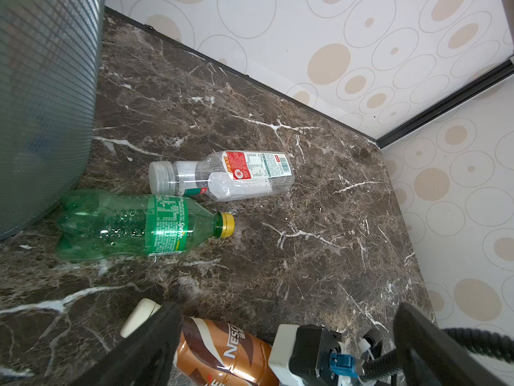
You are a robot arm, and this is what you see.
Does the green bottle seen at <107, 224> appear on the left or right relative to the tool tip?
Left.
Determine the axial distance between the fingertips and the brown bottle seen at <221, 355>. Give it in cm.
Roughly 5.8 cm.
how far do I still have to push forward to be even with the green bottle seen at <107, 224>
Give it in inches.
Roughly 3.8 in.
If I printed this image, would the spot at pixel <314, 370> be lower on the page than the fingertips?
Yes.
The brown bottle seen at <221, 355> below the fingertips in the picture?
Yes.
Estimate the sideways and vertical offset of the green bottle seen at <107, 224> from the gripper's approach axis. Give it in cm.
Left 15.8 cm, down 2.2 cm.
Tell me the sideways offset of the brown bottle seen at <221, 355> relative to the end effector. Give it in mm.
Left 63 mm.
